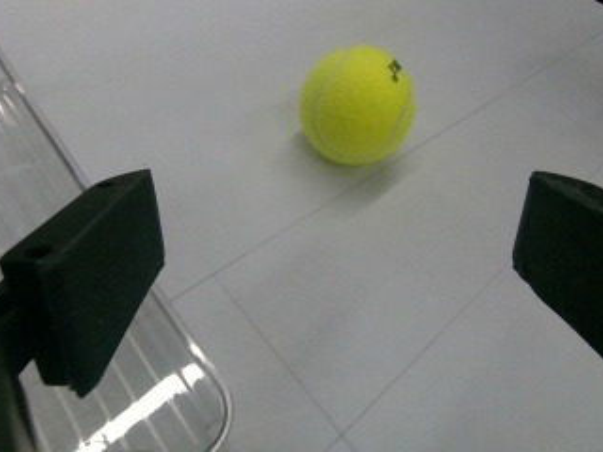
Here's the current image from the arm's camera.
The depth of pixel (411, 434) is 0.171 m.
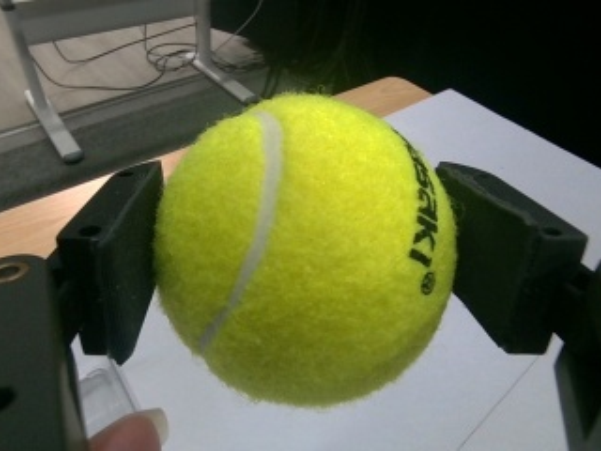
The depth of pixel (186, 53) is 2.130 m.
